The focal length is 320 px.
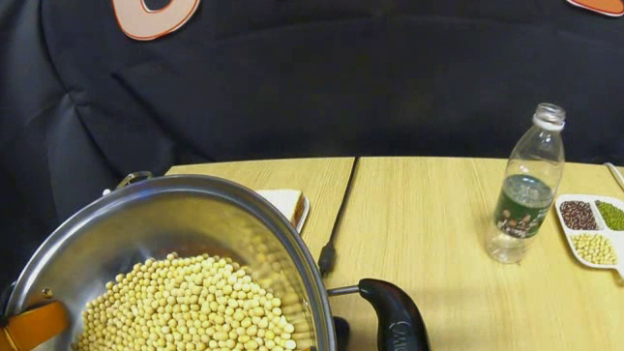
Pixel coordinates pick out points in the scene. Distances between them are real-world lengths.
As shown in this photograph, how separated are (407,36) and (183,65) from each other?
0.485m

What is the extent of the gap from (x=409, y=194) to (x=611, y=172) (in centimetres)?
45.3

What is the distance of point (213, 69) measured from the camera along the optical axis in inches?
24.56

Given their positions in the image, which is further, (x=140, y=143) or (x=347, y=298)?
(x=140, y=143)

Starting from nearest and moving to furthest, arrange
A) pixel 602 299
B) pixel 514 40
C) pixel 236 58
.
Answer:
1. pixel 602 299
2. pixel 514 40
3. pixel 236 58

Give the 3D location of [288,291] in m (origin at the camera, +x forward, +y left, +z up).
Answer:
(0.173, 0.016, -0.078)

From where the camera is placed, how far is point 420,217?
1.395ft

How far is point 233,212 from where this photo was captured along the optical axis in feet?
0.606

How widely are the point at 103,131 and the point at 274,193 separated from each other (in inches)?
22.54

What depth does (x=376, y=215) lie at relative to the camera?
445 millimetres

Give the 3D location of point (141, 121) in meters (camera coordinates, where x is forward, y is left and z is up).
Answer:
(0.751, 0.468, 0.181)

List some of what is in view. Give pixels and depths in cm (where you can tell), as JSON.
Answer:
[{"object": "clear plastic bottle", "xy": [527, 186]}, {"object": "light wooden table", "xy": [560, 326], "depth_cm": 22.4}, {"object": "small white divided dish", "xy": [601, 233], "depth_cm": 29.3}, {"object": "round stainless-steel pot", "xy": [142, 230], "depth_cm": 22.2}]

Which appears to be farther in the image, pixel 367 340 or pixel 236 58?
pixel 236 58

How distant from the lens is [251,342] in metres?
0.162

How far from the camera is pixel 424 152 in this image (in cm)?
60.4

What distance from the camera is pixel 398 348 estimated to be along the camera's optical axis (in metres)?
0.102

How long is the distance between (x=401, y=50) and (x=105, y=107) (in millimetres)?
724

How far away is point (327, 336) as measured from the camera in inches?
4.25
